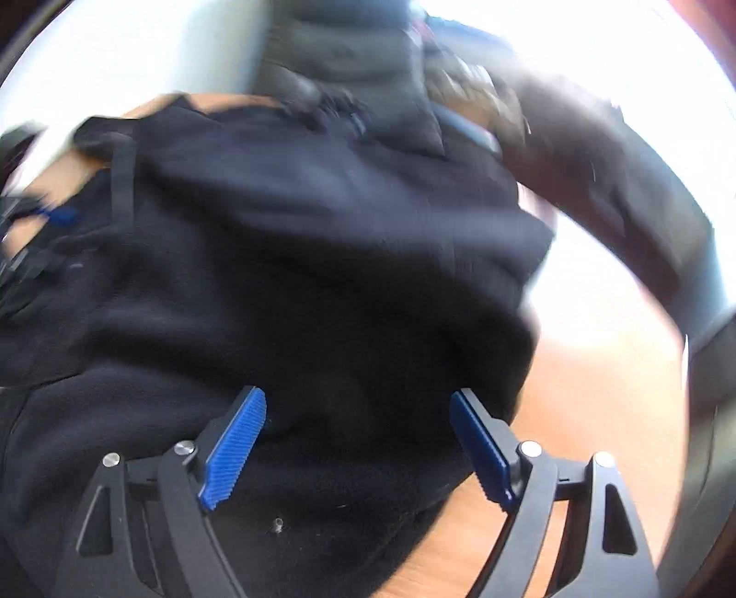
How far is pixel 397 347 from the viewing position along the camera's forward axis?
0.530 ft

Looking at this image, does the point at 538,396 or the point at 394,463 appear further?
the point at 538,396

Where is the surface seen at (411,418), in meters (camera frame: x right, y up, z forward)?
(0.030, -0.058, 0.150)

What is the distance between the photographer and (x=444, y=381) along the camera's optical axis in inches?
6.15

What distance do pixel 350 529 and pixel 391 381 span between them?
87 millimetres

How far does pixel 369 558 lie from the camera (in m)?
0.11

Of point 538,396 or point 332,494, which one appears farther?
point 538,396

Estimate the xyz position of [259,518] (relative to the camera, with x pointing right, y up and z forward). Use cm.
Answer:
(-4.9, -10.2, 10.8)

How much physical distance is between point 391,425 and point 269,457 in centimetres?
6.8

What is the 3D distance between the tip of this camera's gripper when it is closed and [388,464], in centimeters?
4.7

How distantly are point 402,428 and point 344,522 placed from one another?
0.06m

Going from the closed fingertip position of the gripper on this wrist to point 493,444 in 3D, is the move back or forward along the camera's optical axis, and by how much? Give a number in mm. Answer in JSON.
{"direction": "back", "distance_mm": 52}

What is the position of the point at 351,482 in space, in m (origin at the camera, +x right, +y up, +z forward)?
(-0.004, -0.086, 0.127)

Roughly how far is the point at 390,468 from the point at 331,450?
3.3 centimetres

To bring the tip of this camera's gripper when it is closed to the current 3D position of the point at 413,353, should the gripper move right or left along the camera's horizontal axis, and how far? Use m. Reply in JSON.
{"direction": "right", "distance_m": 0.031}

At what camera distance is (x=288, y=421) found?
13.9 centimetres

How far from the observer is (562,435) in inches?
6.81

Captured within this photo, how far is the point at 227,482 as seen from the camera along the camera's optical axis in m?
0.07

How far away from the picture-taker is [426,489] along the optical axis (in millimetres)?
130

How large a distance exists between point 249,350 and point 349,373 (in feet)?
0.19

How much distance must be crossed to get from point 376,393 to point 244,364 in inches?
2.95

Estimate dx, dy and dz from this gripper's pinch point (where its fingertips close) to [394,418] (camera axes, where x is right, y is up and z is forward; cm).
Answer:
(1.9, -2.1, 2.0)

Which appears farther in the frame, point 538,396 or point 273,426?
point 538,396

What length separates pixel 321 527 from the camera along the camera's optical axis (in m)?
0.11

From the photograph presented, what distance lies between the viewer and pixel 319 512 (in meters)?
0.12
